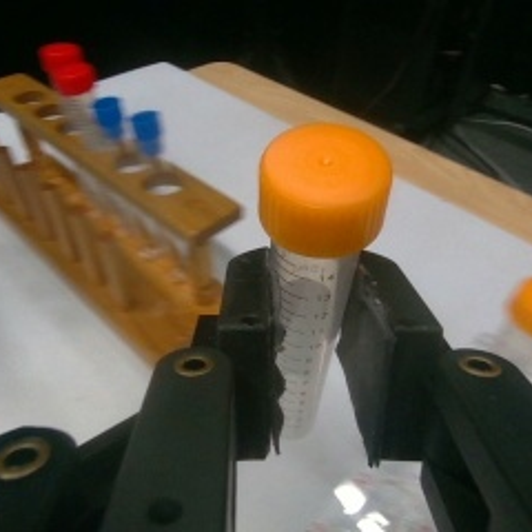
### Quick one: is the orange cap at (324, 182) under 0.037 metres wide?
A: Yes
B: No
A

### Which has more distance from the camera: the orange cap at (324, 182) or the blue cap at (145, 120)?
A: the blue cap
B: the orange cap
A

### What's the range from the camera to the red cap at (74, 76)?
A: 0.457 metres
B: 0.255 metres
B

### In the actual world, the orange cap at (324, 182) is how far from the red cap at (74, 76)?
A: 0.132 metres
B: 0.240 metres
B

